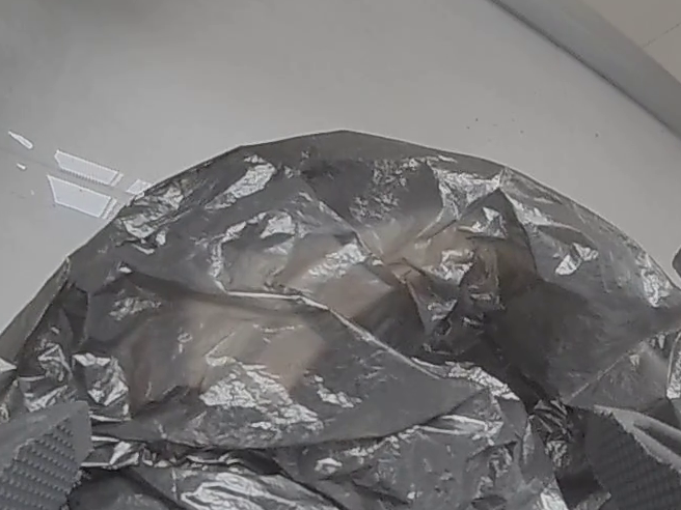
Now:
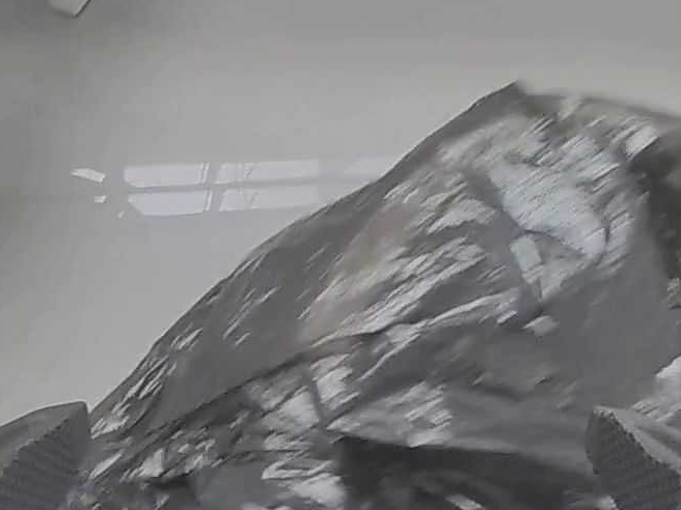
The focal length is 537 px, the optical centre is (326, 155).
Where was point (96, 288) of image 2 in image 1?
out of view
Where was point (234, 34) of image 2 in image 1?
[216, 68]
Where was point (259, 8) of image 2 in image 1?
[247, 54]
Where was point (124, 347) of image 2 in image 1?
[4, 314]
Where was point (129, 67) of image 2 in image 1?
[111, 57]
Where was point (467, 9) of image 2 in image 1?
[428, 129]
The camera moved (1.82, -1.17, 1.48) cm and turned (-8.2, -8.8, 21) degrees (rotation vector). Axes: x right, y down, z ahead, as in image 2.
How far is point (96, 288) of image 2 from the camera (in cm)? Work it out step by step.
In image 1: out of view, so can't triangulate
Estimated depth ≈ 33.2 cm
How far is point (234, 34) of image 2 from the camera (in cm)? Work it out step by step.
In image 1: (216, 68)
Lens distortion: small
With the camera's turn undone = (216, 68) rotated by (8.2, 8.8, -21) degrees = (259, 23)
Parallax in x = 259 − 234 = 25 px
Pixels from centre = 259 − 326 = -67 px
Depth = (focal length × move right − pixels from centre × move ahead) ÷ parallax = (537 × 1.82 − (-67) × 1.48) ÷ 25 = (977.34 − (-99.16)) ÷ 25 = 1076.5 ÷ 25 = 43.1 cm
